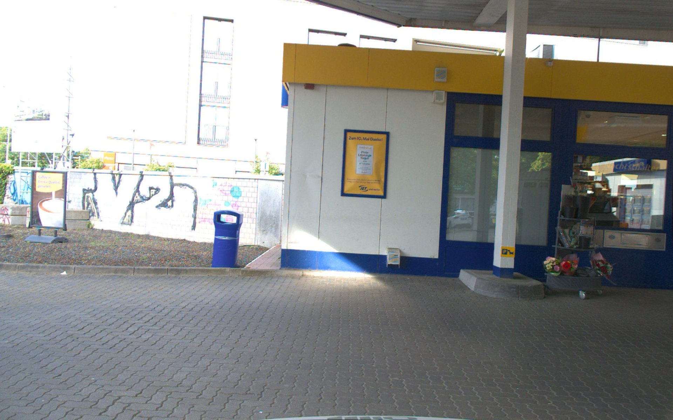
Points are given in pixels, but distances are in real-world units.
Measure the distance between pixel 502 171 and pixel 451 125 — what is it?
1178mm

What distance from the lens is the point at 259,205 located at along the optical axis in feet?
46.2

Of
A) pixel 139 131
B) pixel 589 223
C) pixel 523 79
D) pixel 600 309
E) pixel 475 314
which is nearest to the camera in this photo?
pixel 475 314

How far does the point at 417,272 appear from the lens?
929 centimetres

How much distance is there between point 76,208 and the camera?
18.9m

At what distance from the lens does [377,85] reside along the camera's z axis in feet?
29.9

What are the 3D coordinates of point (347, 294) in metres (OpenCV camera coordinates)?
(0.07, 1.16, 7.86)

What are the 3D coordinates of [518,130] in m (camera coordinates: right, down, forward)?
(2.60, -1.07, 8.33)

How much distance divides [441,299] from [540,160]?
3180 millimetres

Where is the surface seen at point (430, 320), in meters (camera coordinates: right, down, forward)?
(1.04, 1.27, 6.62)

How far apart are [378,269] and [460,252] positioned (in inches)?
53.3

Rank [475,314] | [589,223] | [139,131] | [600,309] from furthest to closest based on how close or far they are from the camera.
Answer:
[139,131] → [589,223] → [600,309] → [475,314]

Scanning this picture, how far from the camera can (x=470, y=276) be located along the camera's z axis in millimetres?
8748

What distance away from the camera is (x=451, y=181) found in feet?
30.7

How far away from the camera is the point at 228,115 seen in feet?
130

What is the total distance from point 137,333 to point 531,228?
20.8ft

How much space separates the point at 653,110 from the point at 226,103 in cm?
3359

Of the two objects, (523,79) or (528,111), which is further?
(528,111)

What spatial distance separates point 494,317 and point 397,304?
1.22 meters

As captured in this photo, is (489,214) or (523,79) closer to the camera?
(523,79)

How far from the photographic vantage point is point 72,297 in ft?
25.0

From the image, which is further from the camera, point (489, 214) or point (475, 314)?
point (489, 214)

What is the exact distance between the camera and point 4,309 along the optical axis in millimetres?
6855
